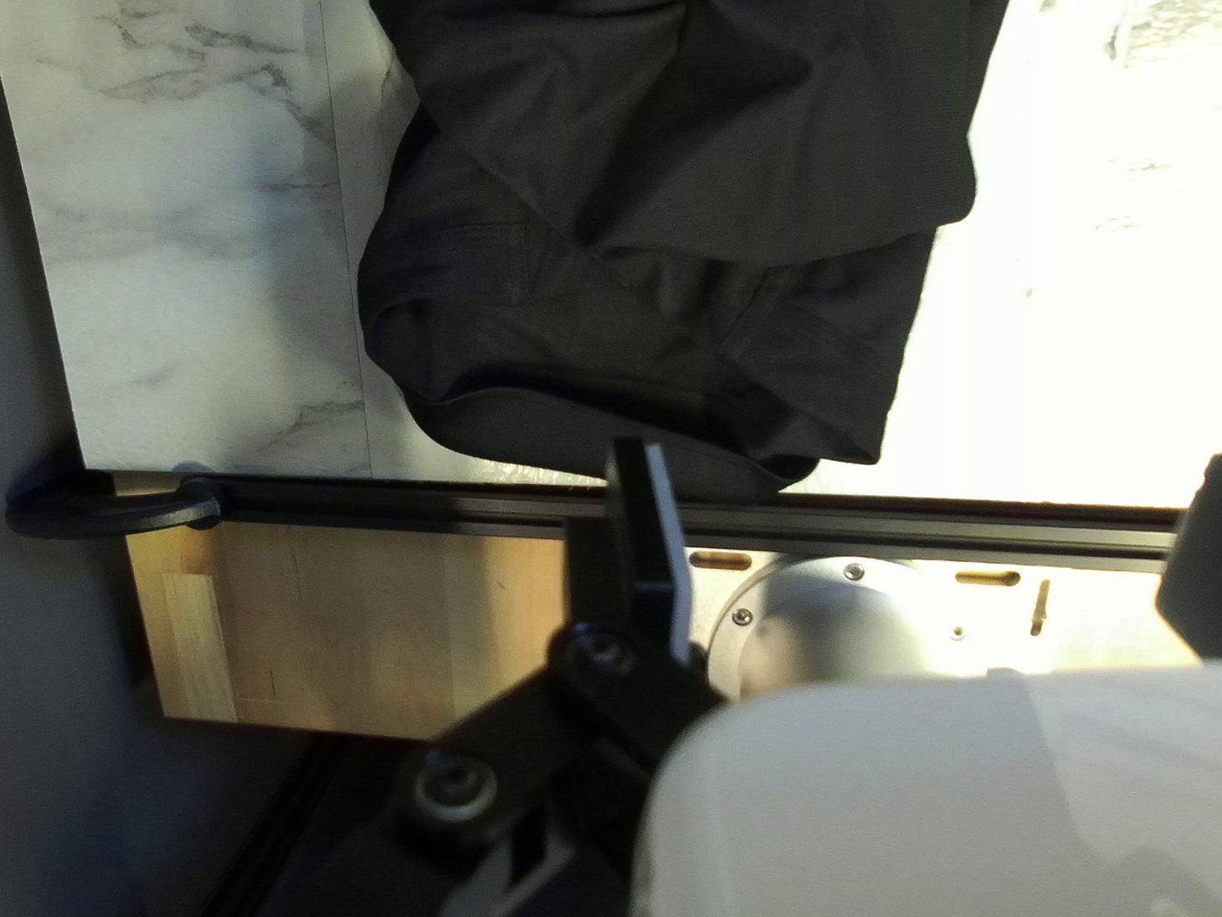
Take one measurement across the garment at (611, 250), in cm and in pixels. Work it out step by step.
True span ~ 21.5 cm
Endpoints: (367, 250), (929, 250)
Span in pixels = 929 - 367 = 562 px
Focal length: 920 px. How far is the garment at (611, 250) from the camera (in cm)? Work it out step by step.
Depth = focal length * true span / span in pixels = 920 * 21.5 / 562 = 35.2 cm
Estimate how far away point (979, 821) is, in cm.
6.6
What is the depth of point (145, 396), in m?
0.46
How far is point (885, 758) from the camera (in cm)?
7.1
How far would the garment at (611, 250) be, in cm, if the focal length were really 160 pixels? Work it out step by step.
Depth = focal length * true span / span in pixels = 160 * 21.5 / 562 = 6.1 cm
